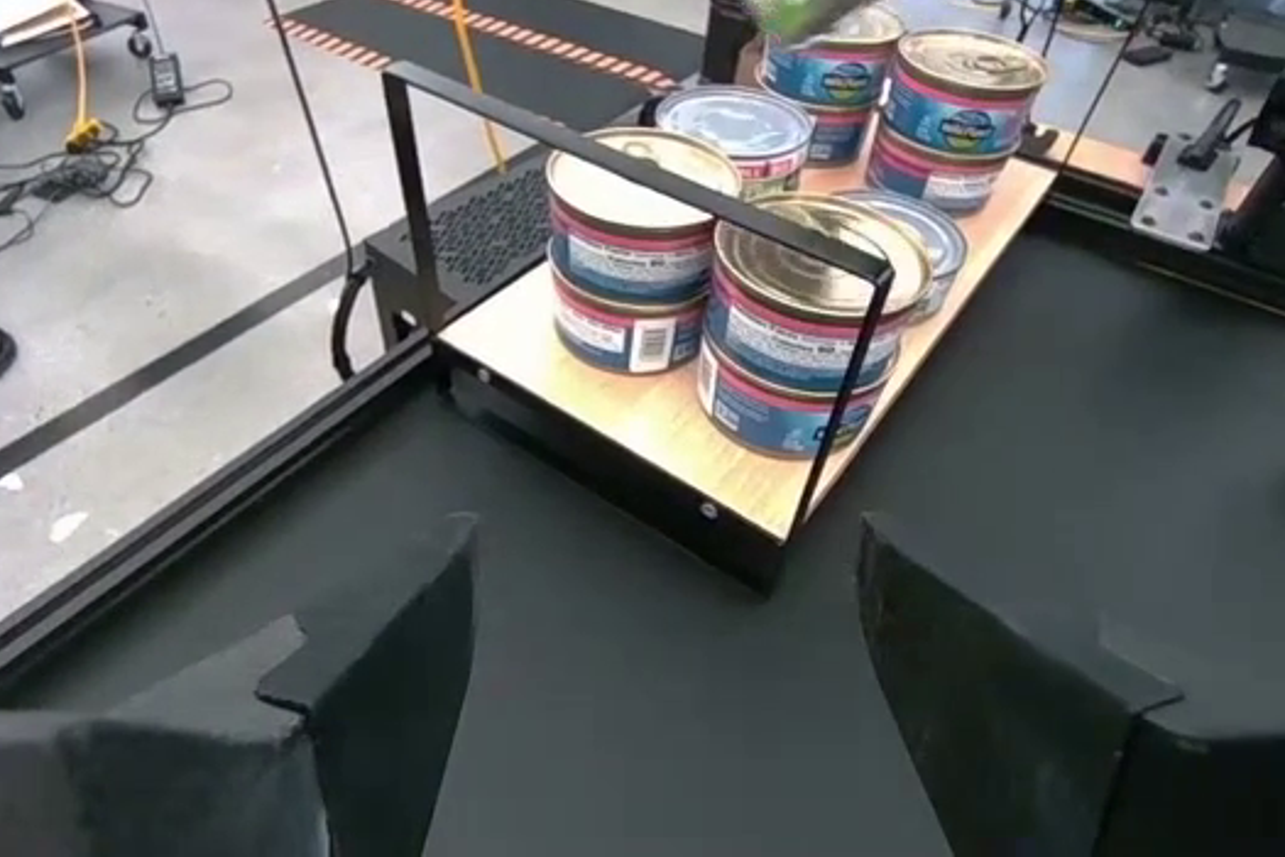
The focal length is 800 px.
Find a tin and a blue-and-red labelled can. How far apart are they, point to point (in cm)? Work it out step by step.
Tin: at (750, 123), depth ≈ 43.7 cm
Blue-and-red labelled can: at (968, 77), depth ≈ 44.8 cm
Difference across the image ≈ 13.0 cm
Depth difference = 44.8 − 43.7 = 1.1 cm
Distance = √(difference across the image² + depth difference²) = √(13.0² + 1.1²) = 13.0 cm
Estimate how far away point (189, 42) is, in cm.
273.8
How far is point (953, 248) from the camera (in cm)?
41.8
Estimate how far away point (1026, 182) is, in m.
0.537
